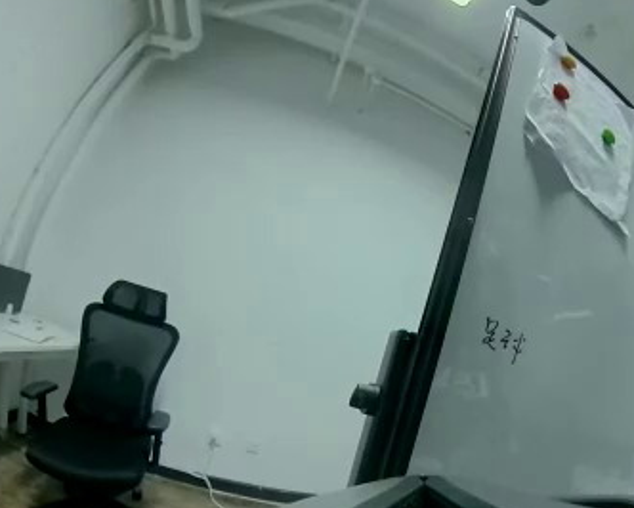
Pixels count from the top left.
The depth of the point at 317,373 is 1.72 m.
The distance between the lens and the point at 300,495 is 1.50 m.
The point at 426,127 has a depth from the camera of 2.25 m.
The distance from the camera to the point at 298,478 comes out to 1.54 m.
